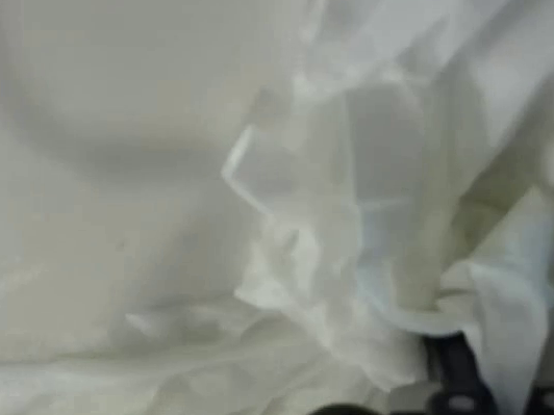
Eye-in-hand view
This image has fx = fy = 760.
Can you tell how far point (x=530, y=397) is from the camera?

4.9 inches, roughly.

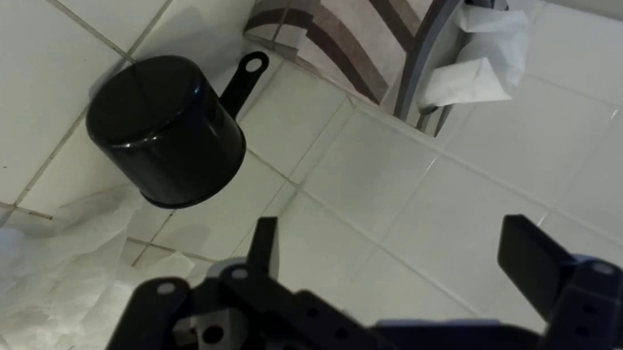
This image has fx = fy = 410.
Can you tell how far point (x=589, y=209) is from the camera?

14.1 inches, roughly.

